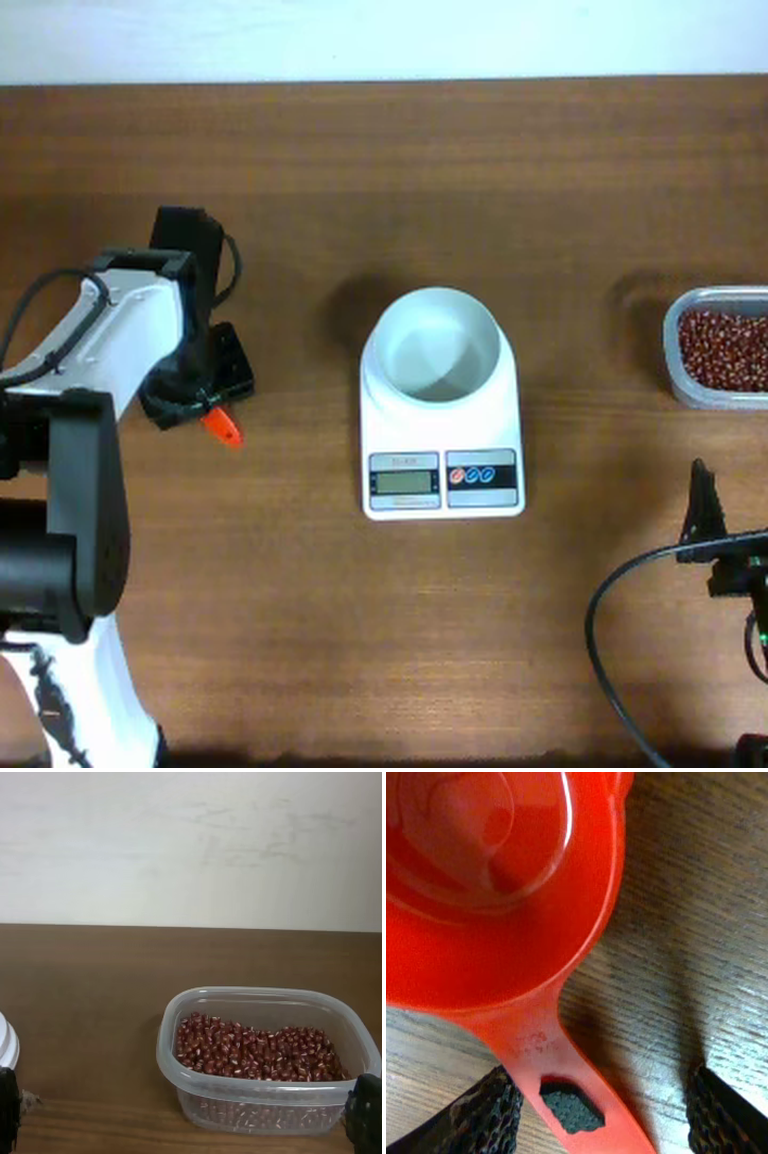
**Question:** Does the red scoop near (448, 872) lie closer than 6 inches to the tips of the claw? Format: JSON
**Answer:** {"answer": true}

